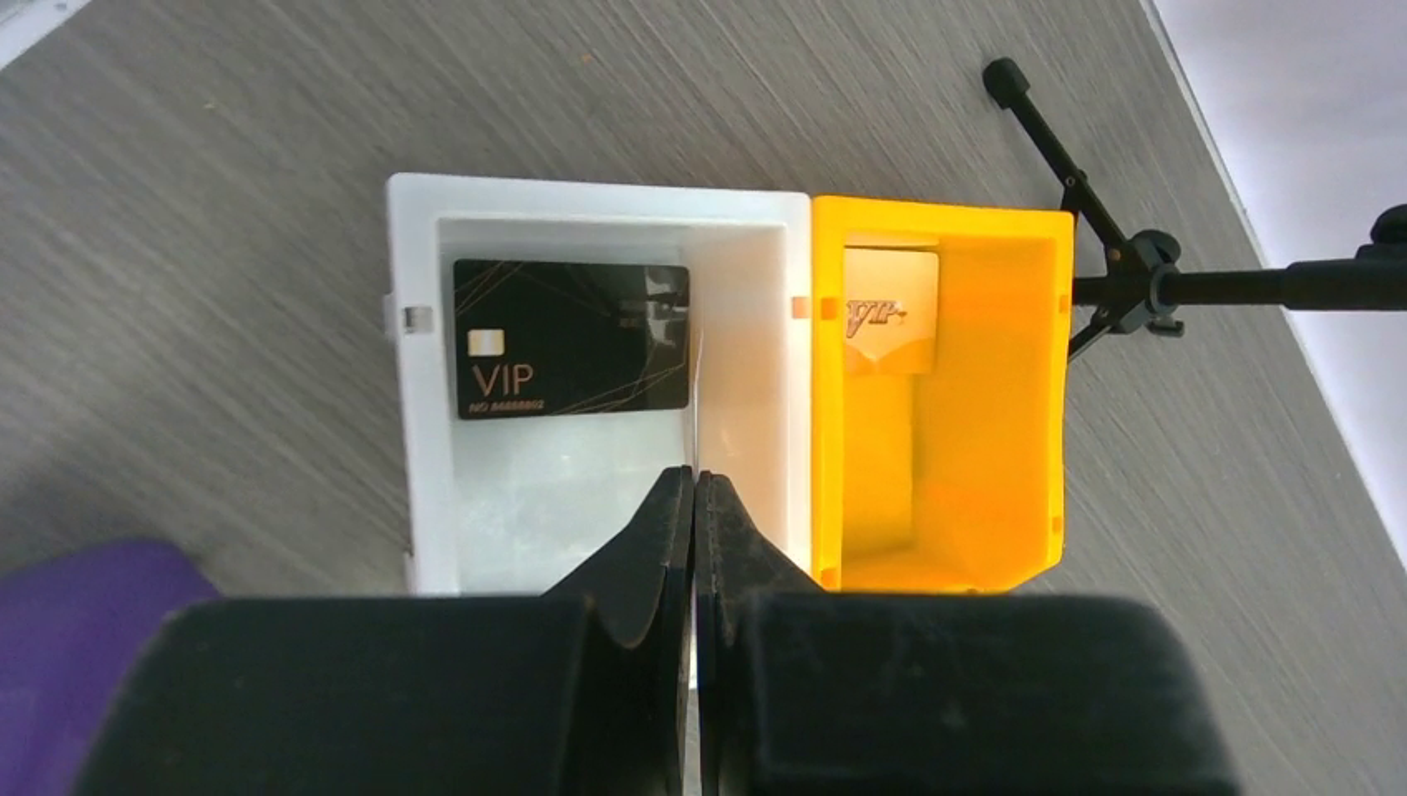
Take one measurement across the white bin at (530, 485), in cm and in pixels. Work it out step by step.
Actual size ~ 11.9 cm
Edges: (400, 383), (808, 383)
Apparent size = 808 - 400 = 408 px
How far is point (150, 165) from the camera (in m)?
0.212
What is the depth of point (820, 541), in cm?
23.3
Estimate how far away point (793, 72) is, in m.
0.300
